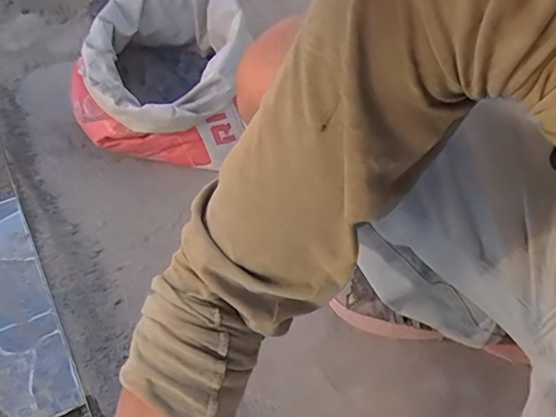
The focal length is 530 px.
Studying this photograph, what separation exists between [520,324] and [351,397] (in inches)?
9.66

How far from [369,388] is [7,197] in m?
0.607

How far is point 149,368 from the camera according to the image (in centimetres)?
32.6

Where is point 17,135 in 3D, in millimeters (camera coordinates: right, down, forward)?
(-470, -131, 917)

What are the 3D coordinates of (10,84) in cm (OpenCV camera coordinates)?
(-54.4, -25.3, 103.6)

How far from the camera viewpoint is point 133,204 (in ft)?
2.777

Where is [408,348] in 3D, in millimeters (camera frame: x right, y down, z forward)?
(161, 173, 665)

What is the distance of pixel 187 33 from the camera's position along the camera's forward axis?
95.3 cm

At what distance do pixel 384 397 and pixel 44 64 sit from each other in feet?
3.080

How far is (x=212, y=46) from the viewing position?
913 mm

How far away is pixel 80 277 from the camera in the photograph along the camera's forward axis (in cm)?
71.7

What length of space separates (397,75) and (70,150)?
80.6 centimetres

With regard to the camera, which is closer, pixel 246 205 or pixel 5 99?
pixel 246 205

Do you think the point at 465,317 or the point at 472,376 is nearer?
the point at 465,317

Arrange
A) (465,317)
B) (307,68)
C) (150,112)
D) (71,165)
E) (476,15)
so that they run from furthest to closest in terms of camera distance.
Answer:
1. (71,165)
2. (150,112)
3. (465,317)
4. (307,68)
5. (476,15)

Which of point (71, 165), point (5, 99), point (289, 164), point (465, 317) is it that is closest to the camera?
point (289, 164)

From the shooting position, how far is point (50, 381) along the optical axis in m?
0.591

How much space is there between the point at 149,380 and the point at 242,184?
136 millimetres

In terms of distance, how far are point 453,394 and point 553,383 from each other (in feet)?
0.841

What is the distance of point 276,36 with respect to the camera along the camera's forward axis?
1.502 ft

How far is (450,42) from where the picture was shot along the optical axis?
0.660 ft

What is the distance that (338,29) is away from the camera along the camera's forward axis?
0.229 meters
